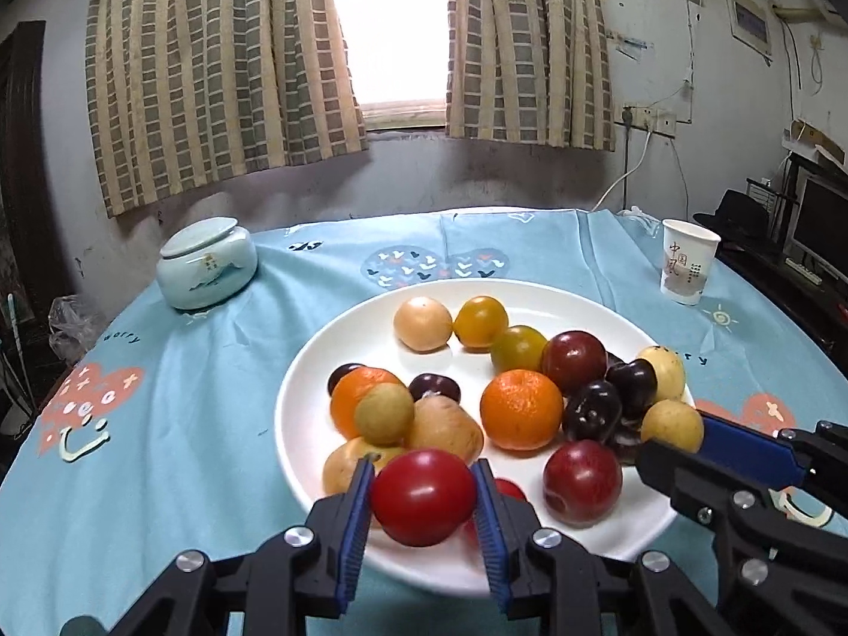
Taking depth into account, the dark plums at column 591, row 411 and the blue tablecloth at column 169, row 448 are 270 mm apart.
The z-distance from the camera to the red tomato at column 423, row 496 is 99 mm.
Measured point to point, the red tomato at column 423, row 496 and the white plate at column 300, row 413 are 133 mm apart.
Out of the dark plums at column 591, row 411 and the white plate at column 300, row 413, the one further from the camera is the white plate.
